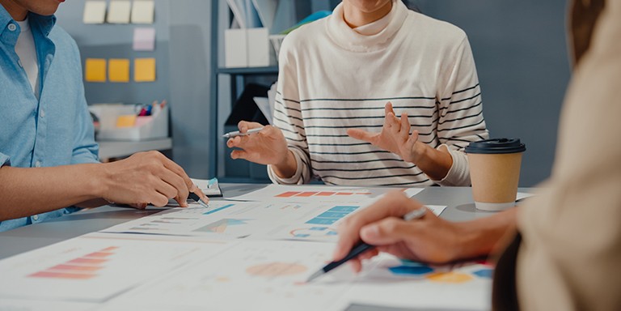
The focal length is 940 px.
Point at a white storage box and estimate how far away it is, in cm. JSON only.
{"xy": [132, 131], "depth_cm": 247.8}
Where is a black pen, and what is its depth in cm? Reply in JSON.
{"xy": [363, 246], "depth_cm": 97.3}
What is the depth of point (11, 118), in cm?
144.2
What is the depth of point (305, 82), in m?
1.758
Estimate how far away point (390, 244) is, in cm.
97.4
